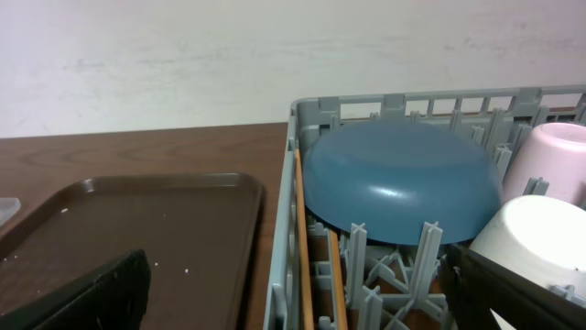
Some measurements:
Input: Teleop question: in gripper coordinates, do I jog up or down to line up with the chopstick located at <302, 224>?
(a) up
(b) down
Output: b
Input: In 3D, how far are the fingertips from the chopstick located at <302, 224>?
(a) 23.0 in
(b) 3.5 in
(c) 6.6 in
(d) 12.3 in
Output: c
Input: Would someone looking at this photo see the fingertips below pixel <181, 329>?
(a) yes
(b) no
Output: b
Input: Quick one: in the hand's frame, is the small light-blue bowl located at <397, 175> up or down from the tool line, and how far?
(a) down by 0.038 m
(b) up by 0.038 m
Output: a
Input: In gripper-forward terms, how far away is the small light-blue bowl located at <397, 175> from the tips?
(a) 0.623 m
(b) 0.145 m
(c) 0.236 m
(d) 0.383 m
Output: b
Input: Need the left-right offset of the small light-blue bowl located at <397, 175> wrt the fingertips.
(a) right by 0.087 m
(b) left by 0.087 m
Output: a
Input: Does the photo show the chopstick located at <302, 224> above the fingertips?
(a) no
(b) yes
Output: b
